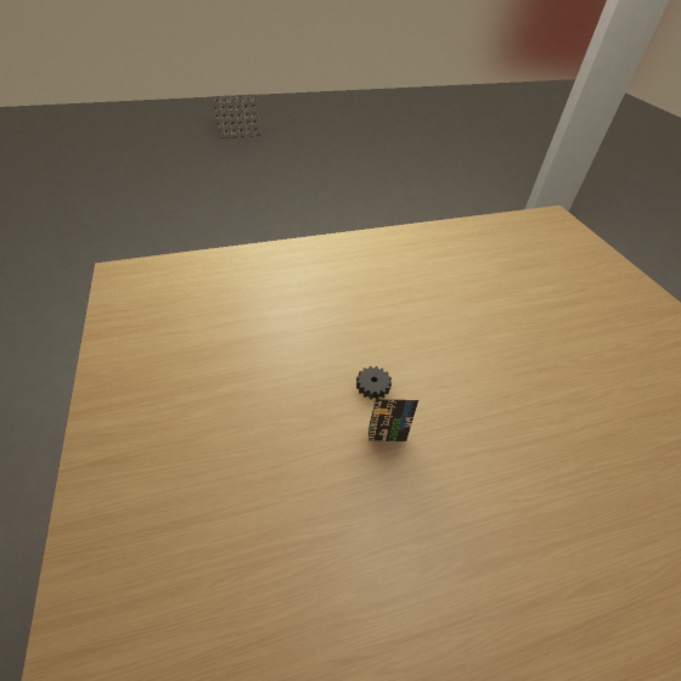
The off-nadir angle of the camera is 43 degrees.
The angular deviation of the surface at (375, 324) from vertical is 90 degrees.
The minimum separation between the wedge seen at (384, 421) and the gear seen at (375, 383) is 5 cm.
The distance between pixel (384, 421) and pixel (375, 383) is 9 cm.
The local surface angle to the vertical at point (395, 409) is 0 degrees.
